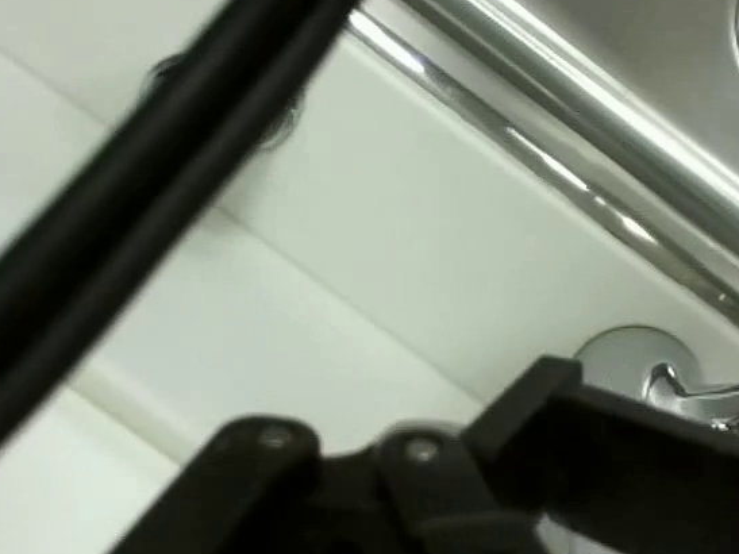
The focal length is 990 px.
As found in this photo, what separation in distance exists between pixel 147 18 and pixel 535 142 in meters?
0.174

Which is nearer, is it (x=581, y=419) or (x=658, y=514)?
(x=658, y=514)

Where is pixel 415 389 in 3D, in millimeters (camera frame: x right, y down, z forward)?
(20, 49, 427)

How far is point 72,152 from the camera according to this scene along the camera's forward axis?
15.86 inches

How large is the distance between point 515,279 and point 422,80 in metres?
0.093

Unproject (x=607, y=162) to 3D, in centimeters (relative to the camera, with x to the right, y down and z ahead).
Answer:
(11.9, -5.7, 49.9)

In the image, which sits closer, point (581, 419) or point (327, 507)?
point (327, 507)

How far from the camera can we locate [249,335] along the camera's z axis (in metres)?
0.378

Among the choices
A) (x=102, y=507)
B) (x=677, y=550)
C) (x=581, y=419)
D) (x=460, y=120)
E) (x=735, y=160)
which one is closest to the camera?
(x=677, y=550)

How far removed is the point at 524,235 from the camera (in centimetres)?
42.1

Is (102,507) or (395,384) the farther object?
(395,384)

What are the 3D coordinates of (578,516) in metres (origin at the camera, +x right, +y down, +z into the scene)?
(0.022, 0.025, 0.104)

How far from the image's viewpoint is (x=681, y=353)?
422mm

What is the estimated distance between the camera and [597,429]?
5.42 inches

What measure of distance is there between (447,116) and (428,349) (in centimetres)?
10.4

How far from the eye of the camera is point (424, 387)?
43.3 cm

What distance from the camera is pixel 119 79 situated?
1.414ft

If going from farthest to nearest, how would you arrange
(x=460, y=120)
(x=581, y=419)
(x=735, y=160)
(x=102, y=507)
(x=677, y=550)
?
(x=735, y=160), (x=460, y=120), (x=102, y=507), (x=581, y=419), (x=677, y=550)

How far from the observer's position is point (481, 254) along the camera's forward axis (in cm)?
42.7

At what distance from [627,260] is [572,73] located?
13.1 centimetres

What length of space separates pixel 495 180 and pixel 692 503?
12.16 inches

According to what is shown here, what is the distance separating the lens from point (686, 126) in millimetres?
529
